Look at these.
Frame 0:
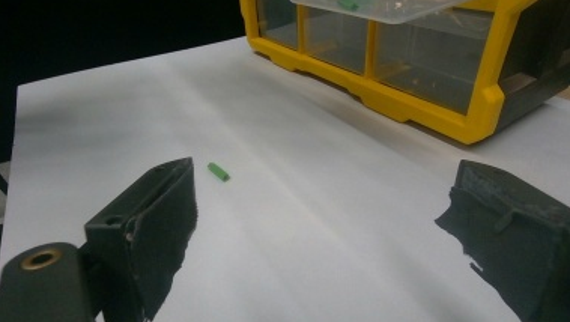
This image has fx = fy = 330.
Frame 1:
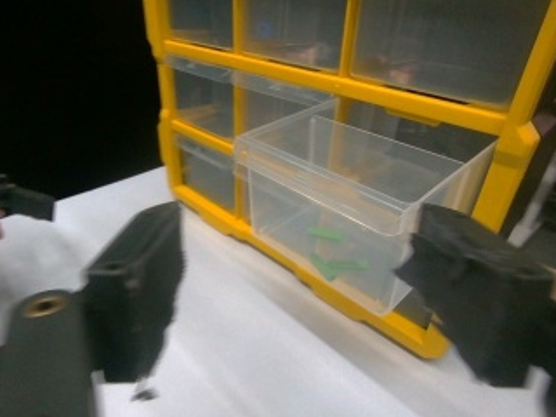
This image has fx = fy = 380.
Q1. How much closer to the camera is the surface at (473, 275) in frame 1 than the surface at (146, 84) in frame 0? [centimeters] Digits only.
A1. 38.0

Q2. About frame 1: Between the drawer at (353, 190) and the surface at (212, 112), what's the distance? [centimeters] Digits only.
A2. 27.5

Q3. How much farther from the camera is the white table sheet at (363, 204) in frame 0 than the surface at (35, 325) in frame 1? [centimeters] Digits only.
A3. 17.1

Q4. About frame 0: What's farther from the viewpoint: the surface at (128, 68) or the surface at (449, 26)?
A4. surface at (128, 68)

